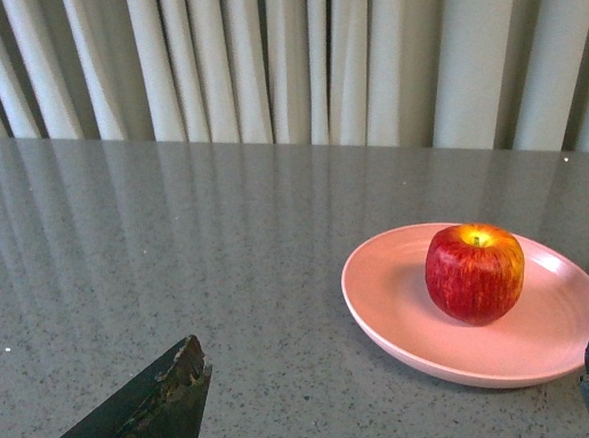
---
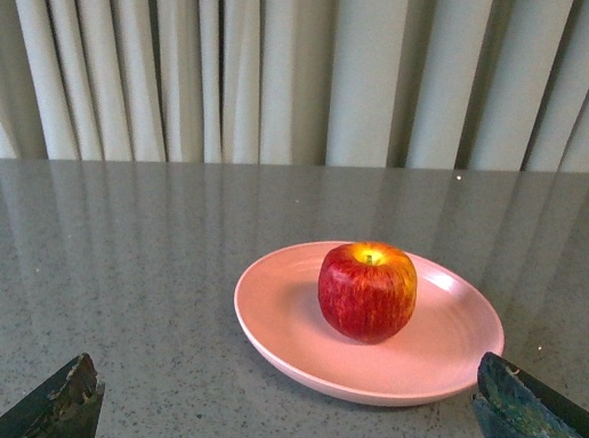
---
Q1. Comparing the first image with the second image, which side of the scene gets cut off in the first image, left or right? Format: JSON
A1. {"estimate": "right"}

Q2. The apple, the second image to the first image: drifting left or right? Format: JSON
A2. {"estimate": "right"}

